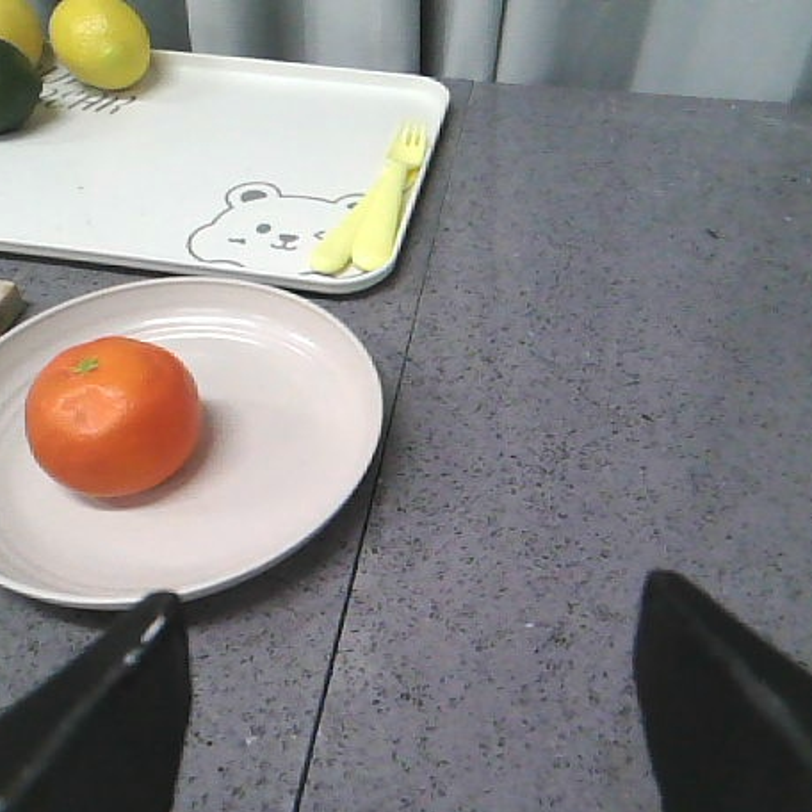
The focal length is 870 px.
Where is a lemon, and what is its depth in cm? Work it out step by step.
Pixel: (100, 36)
Opposite edges: (52, 45), (148, 45)
Apparent size = 148 − 52 = 96 px
Actual size ≈ 6.6 cm
Distance from the camera = focal length × actual size / apparent size = 870 × 6.6 / 96 = 59.8 cm
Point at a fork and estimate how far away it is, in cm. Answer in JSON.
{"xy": [373, 244], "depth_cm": 51.0}
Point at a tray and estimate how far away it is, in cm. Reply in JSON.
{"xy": [164, 177], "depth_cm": 57.9}
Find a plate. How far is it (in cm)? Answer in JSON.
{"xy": [287, 378], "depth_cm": 44.0}
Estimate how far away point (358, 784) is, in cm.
29.9
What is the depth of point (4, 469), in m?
0.39
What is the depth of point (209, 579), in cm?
32.6
